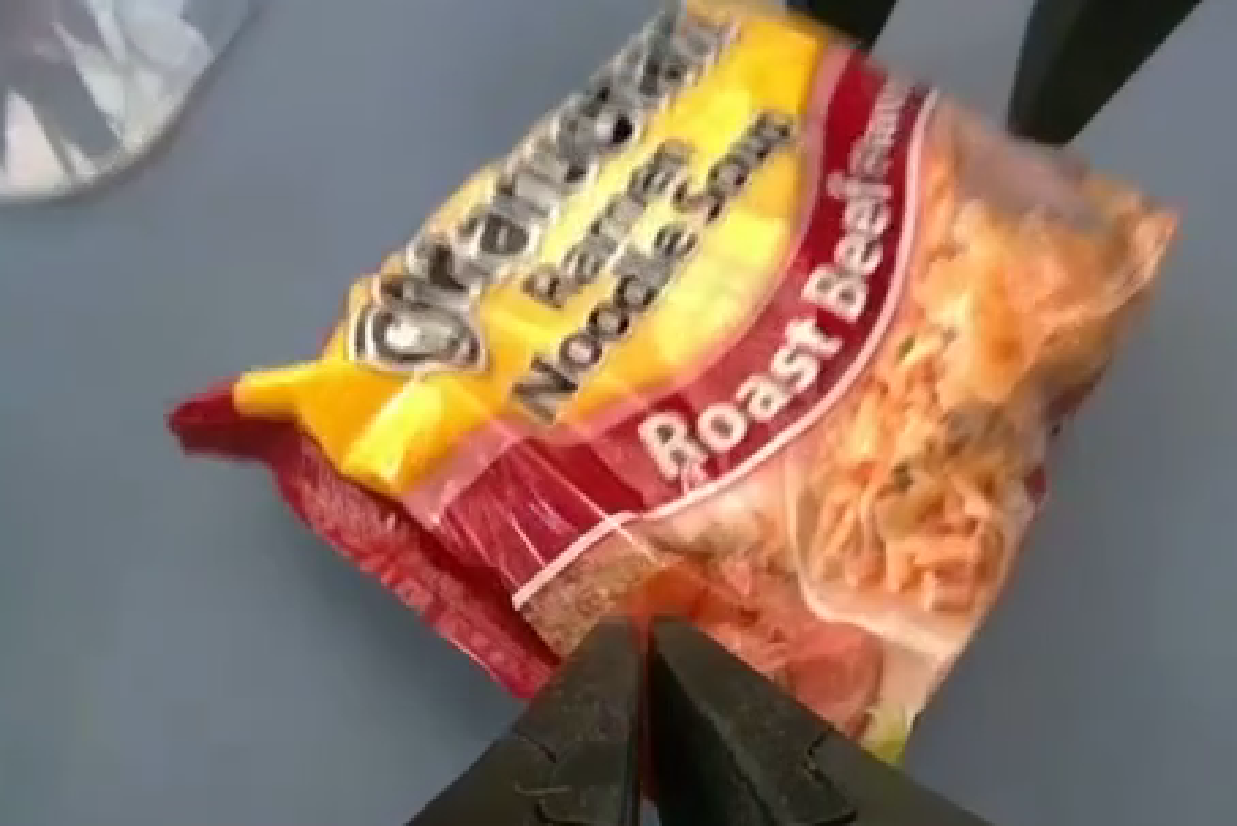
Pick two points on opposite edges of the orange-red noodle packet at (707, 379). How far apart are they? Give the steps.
True span ≈ 9.2 cm
Edges: (420, 230), (1018, 540)
Apparent span = √((1018 - 420)² + (540 - 230)²) = 674 px
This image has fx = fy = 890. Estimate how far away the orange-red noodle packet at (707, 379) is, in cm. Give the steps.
Depth = focal length · true span / apparent span = 890 · 9.2 / 674 = 12.1 cm
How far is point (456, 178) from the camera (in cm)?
19.3
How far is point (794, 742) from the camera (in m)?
0.072
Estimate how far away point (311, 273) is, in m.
0.177
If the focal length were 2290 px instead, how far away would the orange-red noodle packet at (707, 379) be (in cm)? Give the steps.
Depth = focal length · true span / apparent span = 2290 · 9.2 / 674 = 31.3 cm
